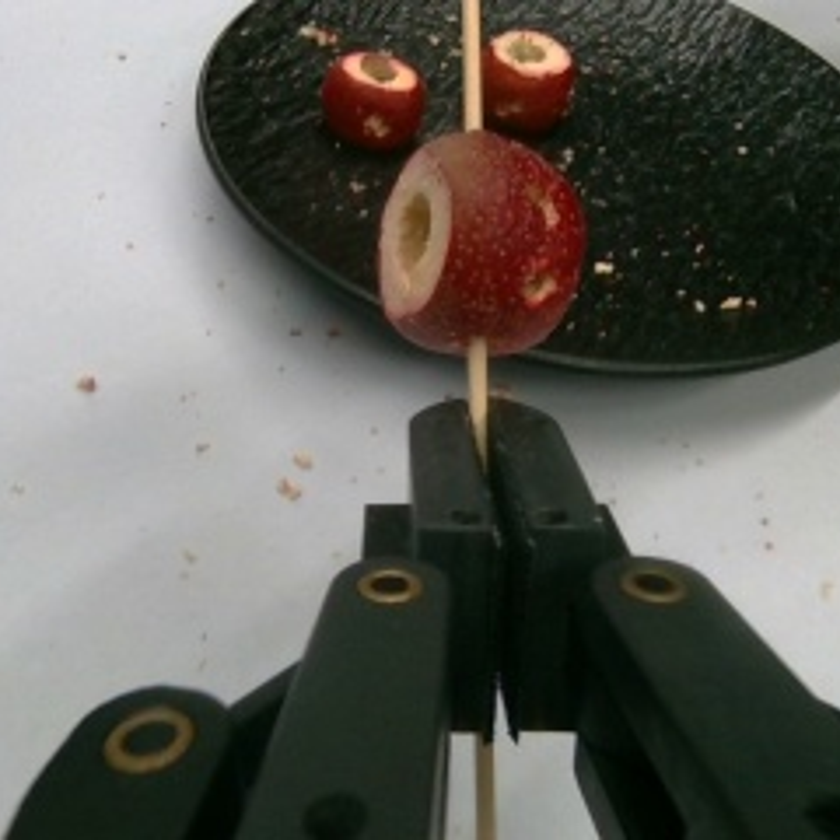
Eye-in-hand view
[request] Is the measured width of the cored red fruit at [484, 218] above 6 centimetres? Reply YES or NO.
[reply] NO
[request] Horizontally in the image, is the cored red fruit at [484, 218] on the left or the right of the black round plate at [729, 159]?
[reply] Left
[request] To get the cored red fruit at [484, 218] over to the black round plate at [729, 159], would it have to move closer to the camera or farther from the camera?
[reply] Farther
